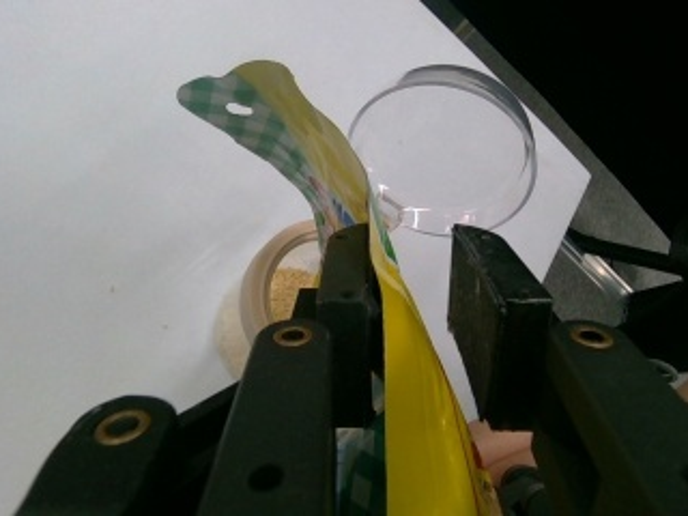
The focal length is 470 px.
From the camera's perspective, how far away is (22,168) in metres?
0.26

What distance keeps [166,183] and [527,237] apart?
295 millimetres

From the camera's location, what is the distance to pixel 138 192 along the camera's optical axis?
28.6cm

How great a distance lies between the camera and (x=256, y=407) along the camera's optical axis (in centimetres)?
6.1

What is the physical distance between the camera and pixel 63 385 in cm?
24.3

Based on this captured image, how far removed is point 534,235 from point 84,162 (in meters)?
0.35

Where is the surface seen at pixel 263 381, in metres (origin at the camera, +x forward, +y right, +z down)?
(0.066, -0.011, 0.017)

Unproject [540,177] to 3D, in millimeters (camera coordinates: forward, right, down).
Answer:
(433, 187, -77)

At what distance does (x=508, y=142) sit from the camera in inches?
6.97

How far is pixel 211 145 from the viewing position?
0.31 meters

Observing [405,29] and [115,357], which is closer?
[115,357]

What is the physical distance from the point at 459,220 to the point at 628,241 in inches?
59.38

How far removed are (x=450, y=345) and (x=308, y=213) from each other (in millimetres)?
142

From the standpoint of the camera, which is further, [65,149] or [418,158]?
[65,149]

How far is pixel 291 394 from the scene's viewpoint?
63 millimetres

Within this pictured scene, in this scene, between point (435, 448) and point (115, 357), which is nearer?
point (435, 448)

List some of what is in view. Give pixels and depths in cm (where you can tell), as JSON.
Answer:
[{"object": "pouch", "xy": [416, 396], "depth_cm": 7.8}, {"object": "white sheet", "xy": [48, 194], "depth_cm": 26.6}, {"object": "clear round lid", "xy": [448, 151]}, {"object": "container", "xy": [269, 295], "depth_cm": 20.8}]

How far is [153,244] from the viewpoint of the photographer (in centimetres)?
28.1
